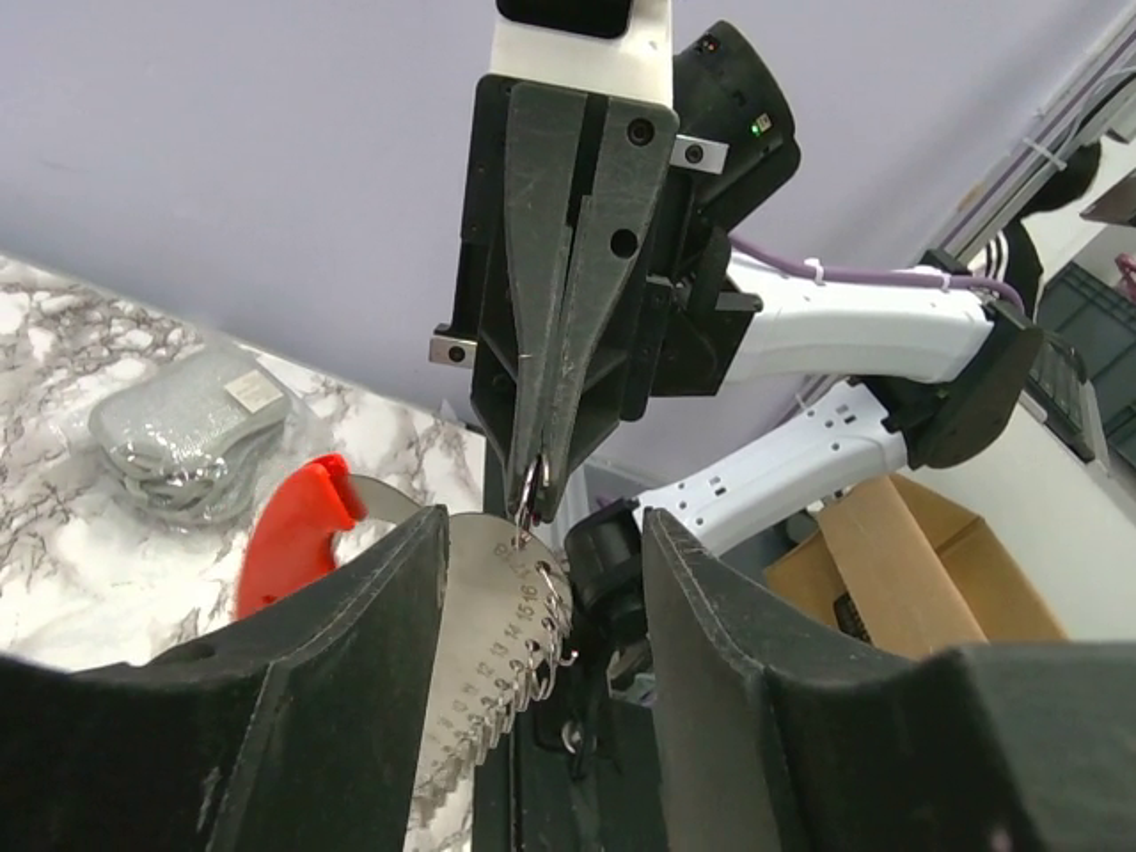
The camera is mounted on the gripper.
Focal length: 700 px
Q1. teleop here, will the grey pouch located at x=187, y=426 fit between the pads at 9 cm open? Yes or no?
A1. No.

